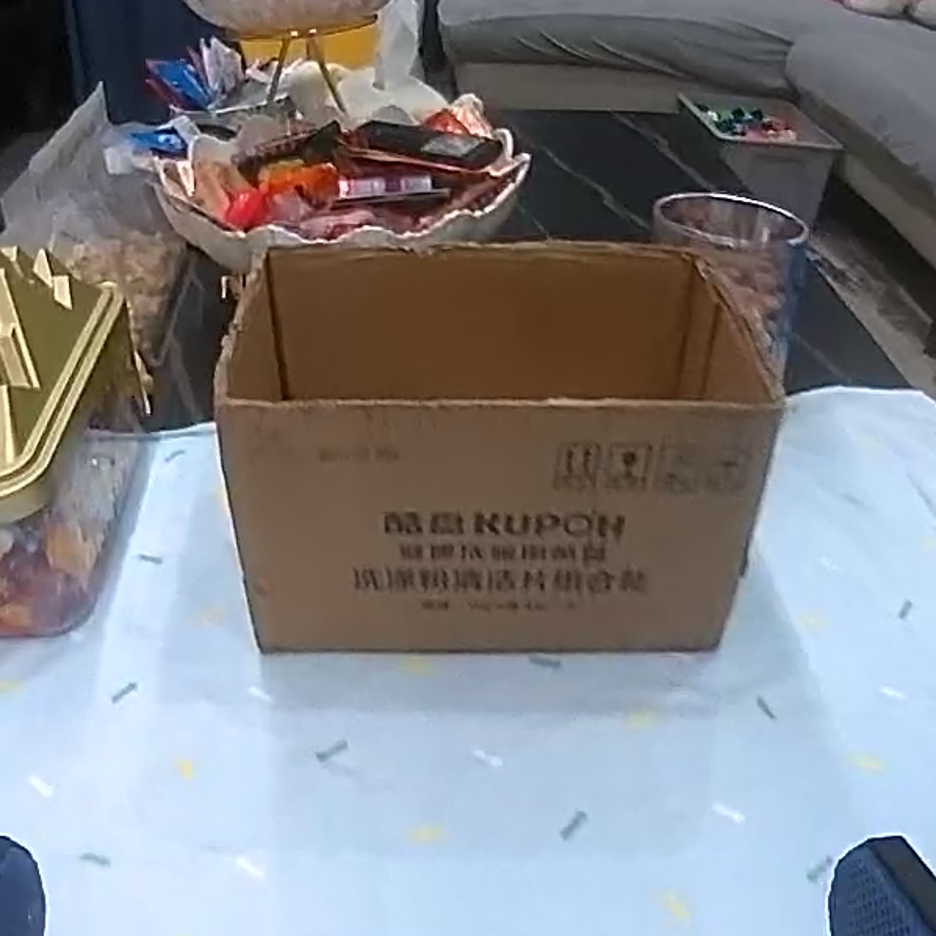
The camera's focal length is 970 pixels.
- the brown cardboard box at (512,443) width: 229 millimetres
